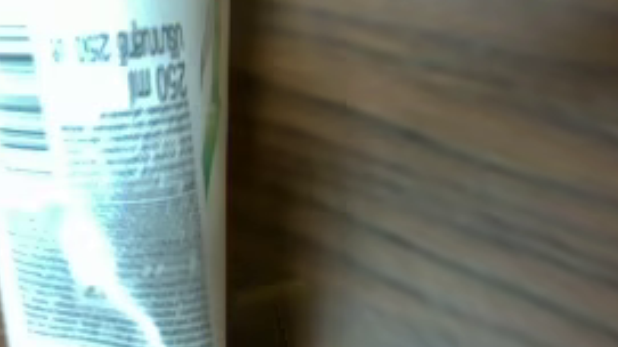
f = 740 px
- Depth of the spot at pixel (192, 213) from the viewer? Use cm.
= 12.8
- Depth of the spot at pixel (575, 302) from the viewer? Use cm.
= 15.1
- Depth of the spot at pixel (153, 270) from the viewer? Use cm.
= 12.7
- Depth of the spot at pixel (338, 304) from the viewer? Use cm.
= 16.7
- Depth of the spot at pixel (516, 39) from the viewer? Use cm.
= 13.7
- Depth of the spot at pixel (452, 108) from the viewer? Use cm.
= 14.5
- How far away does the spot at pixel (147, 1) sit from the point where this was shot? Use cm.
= 11.3
